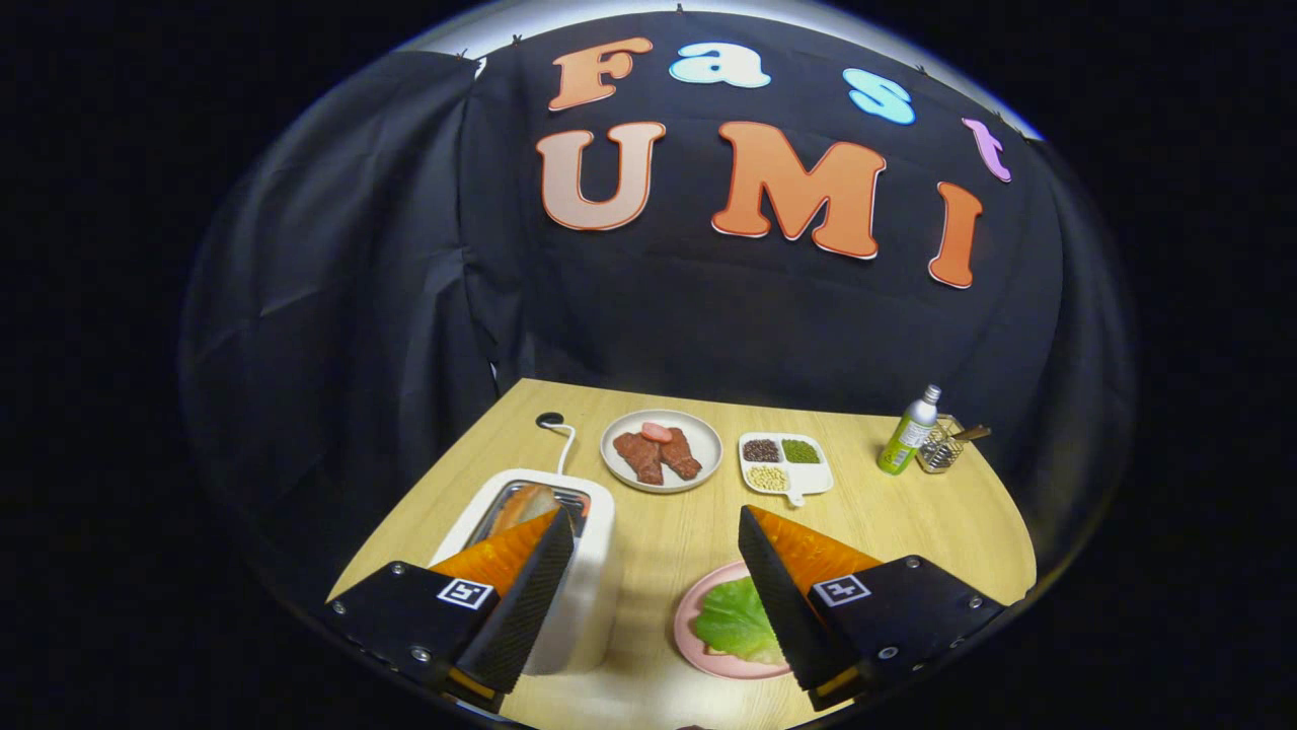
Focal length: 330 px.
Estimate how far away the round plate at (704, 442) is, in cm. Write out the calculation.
Real span: about 19.8 cm
Edge pixels: (601, 451), (721, 451)
Span in the image = 721 - 601 = 120 px
Distance = focal length * real span / span in the image = 330 * 19.8 / 120 = 54.5 cm
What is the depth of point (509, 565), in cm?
9.0
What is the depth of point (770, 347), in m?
0.725
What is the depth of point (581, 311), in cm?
80.4
